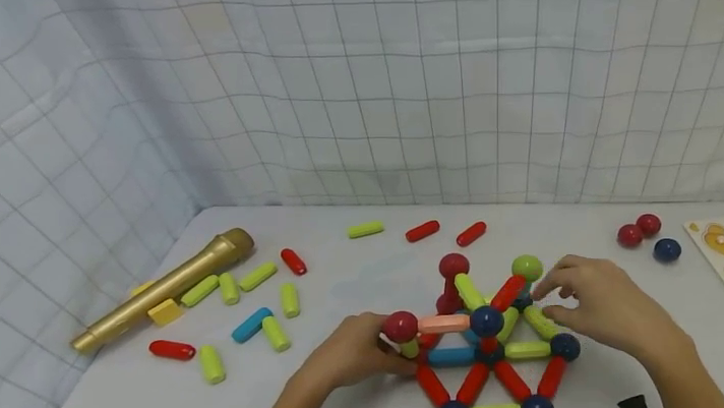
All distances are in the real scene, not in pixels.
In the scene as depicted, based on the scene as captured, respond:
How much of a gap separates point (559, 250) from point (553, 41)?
1.016 ft

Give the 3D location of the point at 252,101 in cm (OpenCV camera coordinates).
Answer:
(-13.6, -14.7, 67.9)

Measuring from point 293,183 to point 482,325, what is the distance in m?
0.424

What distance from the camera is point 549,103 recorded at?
582 mm

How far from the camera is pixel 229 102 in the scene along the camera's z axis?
68.6 cm

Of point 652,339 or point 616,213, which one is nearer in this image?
point 652,339

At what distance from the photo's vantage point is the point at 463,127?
2.086 ft

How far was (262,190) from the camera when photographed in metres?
0.813

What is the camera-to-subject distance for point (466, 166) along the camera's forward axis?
68.6 cm

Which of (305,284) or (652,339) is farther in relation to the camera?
(305,284)

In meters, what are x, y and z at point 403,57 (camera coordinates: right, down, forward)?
(0.049, -0.191, 0.575)

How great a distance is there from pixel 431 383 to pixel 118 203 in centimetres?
45.8

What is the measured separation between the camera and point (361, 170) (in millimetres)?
724

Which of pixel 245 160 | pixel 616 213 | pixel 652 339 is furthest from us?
pixel 245 160

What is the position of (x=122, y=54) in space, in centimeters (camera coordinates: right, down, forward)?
(-27.4, -19.6, 65.7)

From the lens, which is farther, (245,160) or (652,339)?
(245,160)

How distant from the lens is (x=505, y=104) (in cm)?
59.7

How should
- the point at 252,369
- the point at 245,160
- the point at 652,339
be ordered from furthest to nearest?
1. the point at 245,160
2. the point at 252,369
3. the point at 652,339

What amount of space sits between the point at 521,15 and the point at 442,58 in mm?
104

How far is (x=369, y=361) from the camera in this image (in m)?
0.489

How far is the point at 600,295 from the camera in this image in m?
0.377

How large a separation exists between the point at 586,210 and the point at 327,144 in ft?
1.295

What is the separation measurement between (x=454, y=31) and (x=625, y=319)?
1.252 feet
